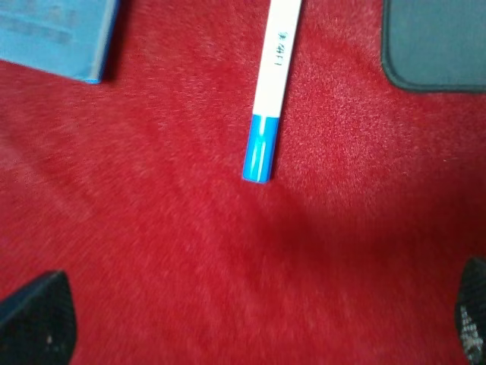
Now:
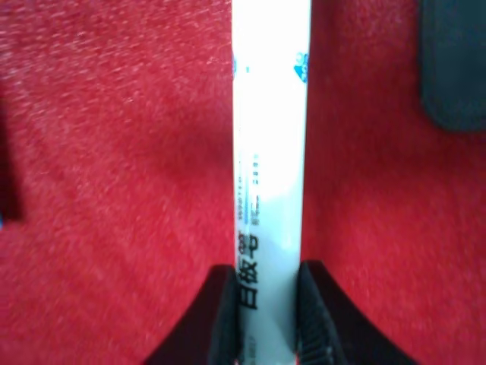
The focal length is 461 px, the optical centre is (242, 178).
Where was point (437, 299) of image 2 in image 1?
[379, 196]
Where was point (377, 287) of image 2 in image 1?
[344, 179]
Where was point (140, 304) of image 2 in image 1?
[200, 151]
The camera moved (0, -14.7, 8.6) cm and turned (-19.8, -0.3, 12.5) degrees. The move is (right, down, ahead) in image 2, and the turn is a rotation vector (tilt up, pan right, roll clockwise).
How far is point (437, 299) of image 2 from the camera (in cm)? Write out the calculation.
In image 1: (379, 196)
Lens distortion: small
With the camera's turn undone = (379, 196) rotated by (19.8, 0.3, -12.5) degrees = (372, 0)
Disparity in y = 0 - 299 = -299 px
Pixels from centre = 0 - 178 = -178 px
Depth = (focal length * move down - pixels from centre * move ahead) / disparity = (461 * (-14.7) - (-178) * 8.6) / (-299) = (-6776.7 - (-1530.8)) / (-299) = -5245.9 / (-299) = 17.5 cm
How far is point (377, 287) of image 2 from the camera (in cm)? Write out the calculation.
In image 1: (344, 179)
Lens distortion: small
With the camera's turn undone = (344, 179) rotated by (19.8, 0.3, -12.5) degrees = (333, -11)
Disparity in y = -11 - 287 = -298 px
Pixels from centre = -11 - 178 = -189 px
Depth = (focal length * move down - pixels from centre * move ahead) / disparity = (461 * (-14.7) - (-189) * 8.6) / (-298) = (-6776.7 - (-1625.4)) / (-298) = -5151.3 / (-298) = 17.3 cm
